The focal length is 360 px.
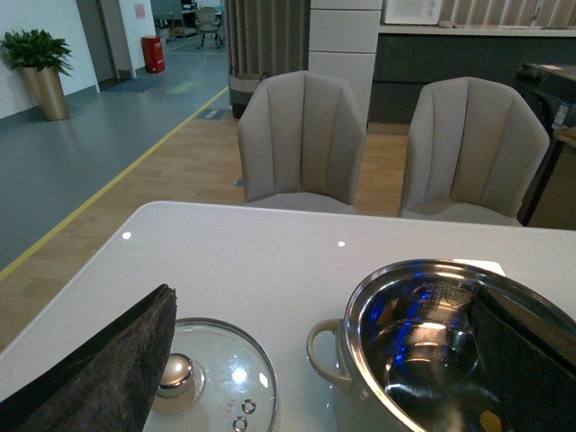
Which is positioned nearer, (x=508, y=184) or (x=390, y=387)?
(x=390, y=387)

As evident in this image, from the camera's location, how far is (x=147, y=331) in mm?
82

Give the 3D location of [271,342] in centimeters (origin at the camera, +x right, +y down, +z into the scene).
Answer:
(-2.2, 17.2, 51.2)

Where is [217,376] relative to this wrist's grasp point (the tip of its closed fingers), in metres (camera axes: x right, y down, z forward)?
(-0.097, 0.174, 0.351)

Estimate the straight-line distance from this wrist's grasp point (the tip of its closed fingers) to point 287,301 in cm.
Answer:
49.6

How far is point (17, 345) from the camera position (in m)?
0.51

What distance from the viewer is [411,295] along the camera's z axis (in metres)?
0.43

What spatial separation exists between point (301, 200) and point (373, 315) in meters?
1.10

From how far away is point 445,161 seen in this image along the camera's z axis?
1369 millimetres

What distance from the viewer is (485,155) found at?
4.376ft

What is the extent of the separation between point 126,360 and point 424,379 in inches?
16.55

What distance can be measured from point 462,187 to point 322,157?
0.57m

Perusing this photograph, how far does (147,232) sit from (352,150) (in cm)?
84.6

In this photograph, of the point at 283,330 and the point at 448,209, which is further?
the point at 448,209

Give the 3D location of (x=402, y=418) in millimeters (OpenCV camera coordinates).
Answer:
(88, 149, 270)

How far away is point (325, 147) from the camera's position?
4.618 feet

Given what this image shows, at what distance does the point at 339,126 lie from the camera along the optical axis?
4.371ft

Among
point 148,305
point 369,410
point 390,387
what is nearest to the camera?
point 148,305

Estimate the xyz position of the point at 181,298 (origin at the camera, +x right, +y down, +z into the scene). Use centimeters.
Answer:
(-17.5, 12.6, 59.3)

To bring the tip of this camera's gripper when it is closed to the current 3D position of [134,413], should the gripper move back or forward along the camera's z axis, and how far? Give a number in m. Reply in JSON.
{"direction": "back", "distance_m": 0.022}

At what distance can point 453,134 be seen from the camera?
4.349 ft

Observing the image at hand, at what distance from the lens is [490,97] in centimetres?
126.0

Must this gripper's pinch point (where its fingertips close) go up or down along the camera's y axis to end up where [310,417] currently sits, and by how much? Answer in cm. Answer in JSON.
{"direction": "down", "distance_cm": 20.6}

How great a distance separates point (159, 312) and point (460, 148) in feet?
4.84

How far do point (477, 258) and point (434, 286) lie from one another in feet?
1.06

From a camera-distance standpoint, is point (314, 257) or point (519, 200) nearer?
point (314, 257)

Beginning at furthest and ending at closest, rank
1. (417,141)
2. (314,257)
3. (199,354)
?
(417,141) > (314,257) > (199,354)
